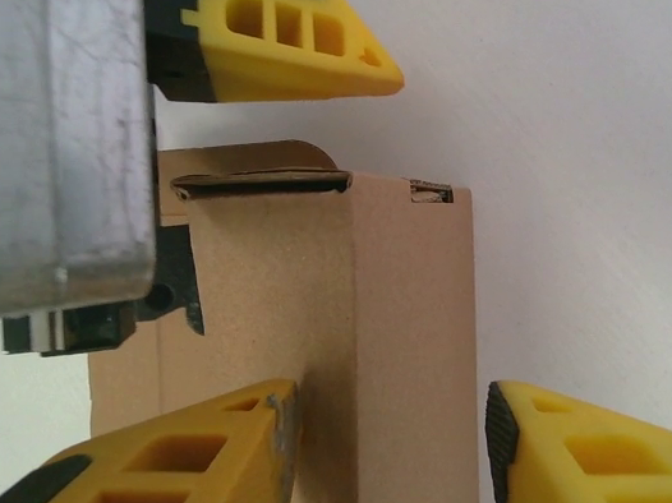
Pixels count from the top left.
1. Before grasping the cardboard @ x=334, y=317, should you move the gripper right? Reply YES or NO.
NO
